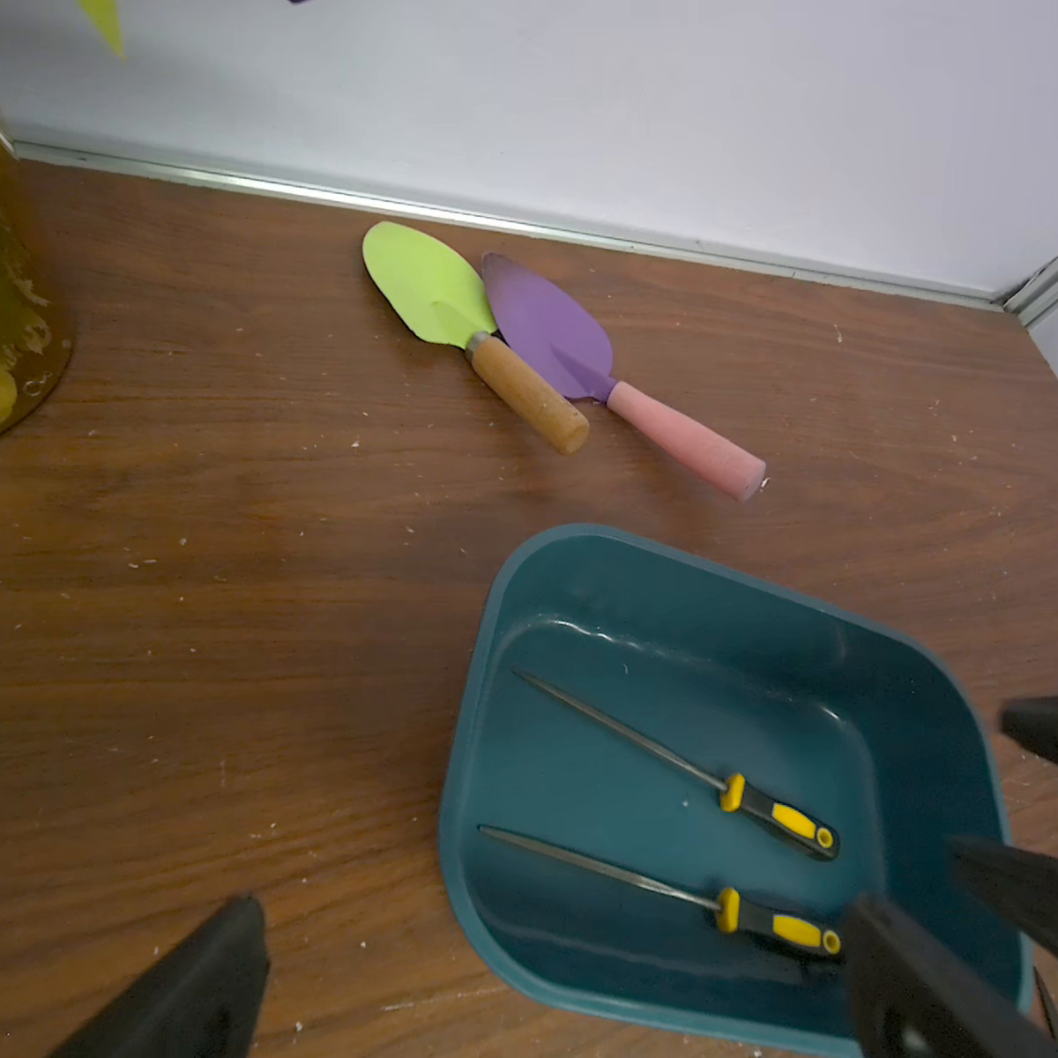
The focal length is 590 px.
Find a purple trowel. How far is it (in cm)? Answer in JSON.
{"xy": [549, 328], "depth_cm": 38.1}
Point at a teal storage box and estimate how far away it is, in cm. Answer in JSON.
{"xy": [785, 692], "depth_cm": 32.0}
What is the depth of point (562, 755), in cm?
27.5
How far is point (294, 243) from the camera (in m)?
0.353
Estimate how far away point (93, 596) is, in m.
0.243
